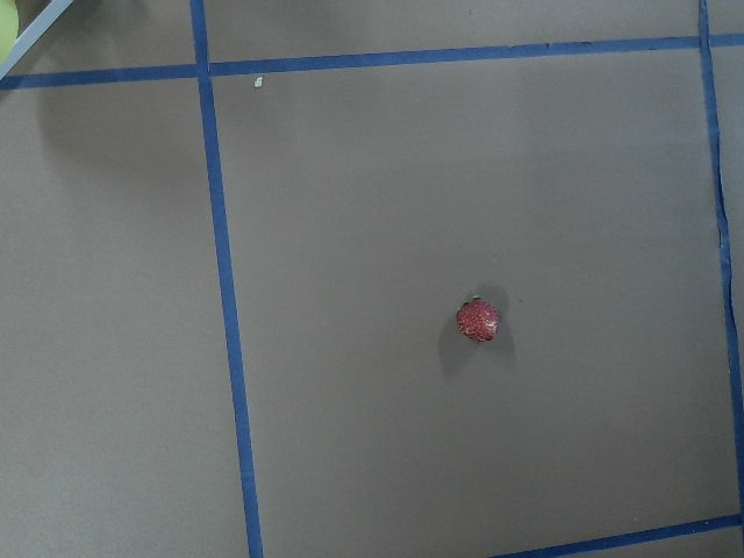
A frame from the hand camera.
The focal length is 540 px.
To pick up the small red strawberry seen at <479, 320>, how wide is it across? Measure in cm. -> 3.1
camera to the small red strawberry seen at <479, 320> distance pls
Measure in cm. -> 39.0
